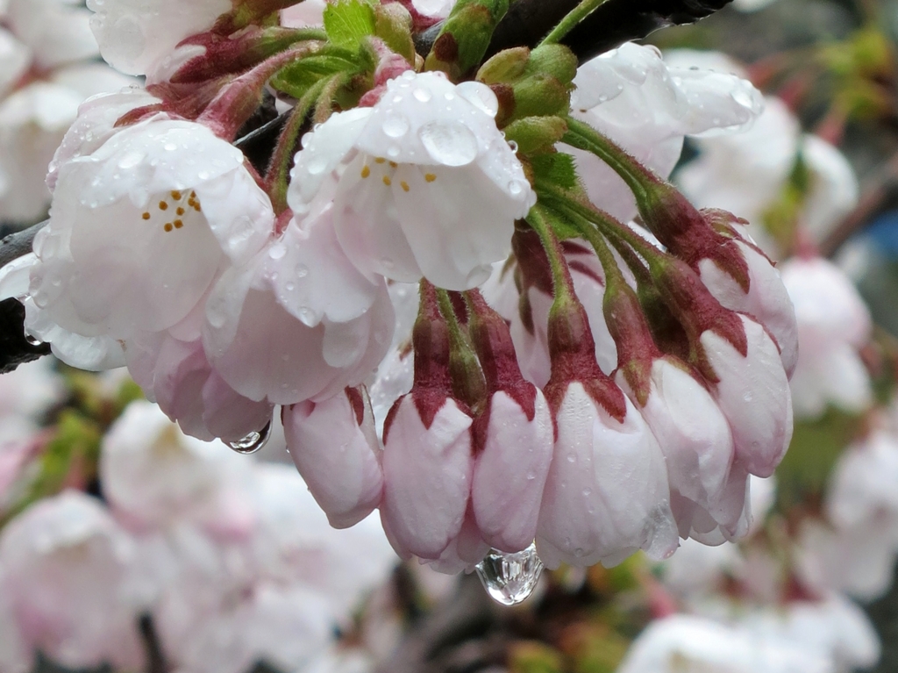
[INFO] width across the open flower near (417,182) (mm): 19
[INFO] the flower bud near (337,454) width, estimated (mm): 7
[INFO] the pink-tinged petal near (288,340) real width (mm): 15
[INFO] lens-to-pink-tinged petal near (288,340) distance (mm): 131
